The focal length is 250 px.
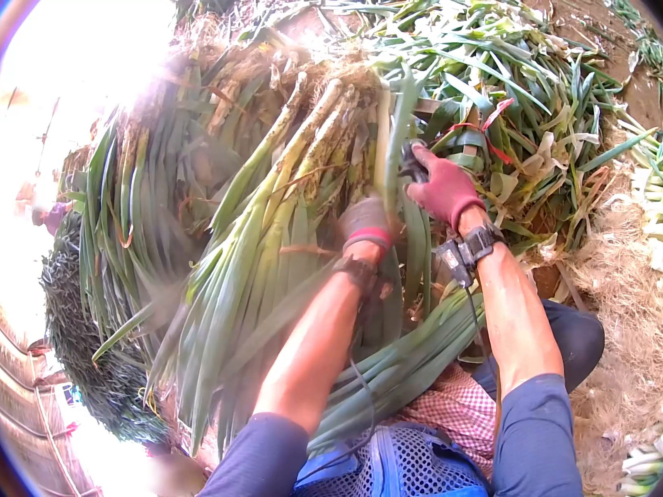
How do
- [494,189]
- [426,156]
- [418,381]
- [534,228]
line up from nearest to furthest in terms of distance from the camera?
1. [426,156]
2. [418,381]
3. [494,189]
4. [534,228]

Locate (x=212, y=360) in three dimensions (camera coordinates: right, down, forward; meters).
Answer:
(-0.183, 0.168, 0.328)

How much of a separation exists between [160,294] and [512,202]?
87.9 cm

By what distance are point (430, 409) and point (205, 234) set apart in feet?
1.68

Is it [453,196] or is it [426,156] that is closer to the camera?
[453,196]

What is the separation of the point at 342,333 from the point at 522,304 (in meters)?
0.21

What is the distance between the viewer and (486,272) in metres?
0.26

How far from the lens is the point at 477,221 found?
27.5 cm

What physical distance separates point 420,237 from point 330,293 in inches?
8.79

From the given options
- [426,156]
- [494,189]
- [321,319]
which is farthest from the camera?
[494,189]

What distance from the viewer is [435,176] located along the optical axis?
1.042 feet

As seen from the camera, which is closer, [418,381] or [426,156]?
[426,156]

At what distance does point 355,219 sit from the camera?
0.38 m

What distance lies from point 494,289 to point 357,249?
184 millimetres

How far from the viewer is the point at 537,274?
59.1 centimetres

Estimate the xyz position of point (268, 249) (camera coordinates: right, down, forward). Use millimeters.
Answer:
(-92, 2, 367)

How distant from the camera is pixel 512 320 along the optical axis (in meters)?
0.21

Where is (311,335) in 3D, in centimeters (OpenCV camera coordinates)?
(-2.3, 9.8, 27.4)

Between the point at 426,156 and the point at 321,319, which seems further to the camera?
the point at 426,156

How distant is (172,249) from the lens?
417mm

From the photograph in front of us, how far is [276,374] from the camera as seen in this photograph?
0.25 m

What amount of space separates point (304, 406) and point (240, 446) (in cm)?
8.5

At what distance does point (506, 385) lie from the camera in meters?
0.20
